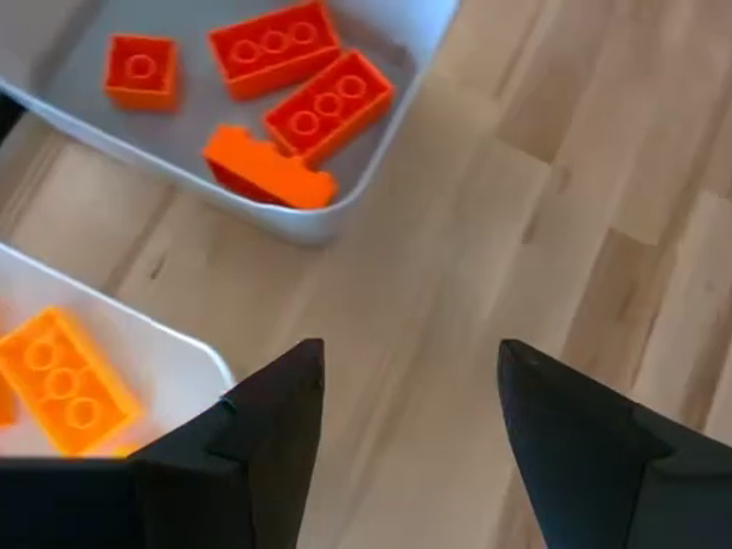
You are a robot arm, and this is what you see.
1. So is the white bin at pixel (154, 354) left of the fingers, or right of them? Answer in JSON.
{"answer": "left"}
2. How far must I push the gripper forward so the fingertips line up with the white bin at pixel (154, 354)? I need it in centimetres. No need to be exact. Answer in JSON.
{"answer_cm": 12}
